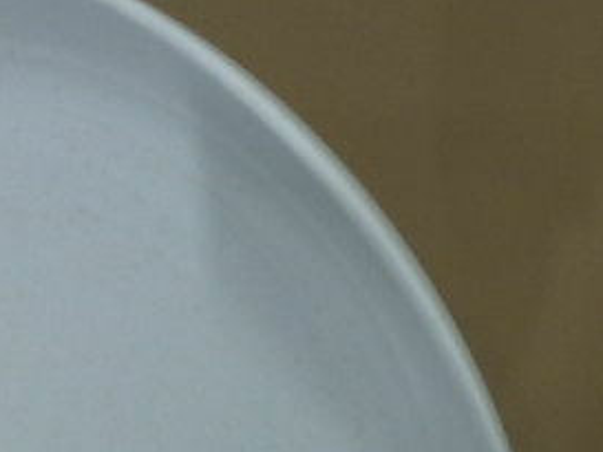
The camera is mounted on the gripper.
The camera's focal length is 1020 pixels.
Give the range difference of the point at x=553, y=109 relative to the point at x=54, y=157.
0.077 meters more distance.
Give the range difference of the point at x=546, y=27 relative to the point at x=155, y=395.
0.073 meters more distance.
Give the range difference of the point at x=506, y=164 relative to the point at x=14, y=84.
0.087 meters more distance.
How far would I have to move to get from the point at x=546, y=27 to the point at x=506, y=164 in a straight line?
Close to 0.038 meters.
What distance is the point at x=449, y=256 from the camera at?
0.283 meters from the camera.
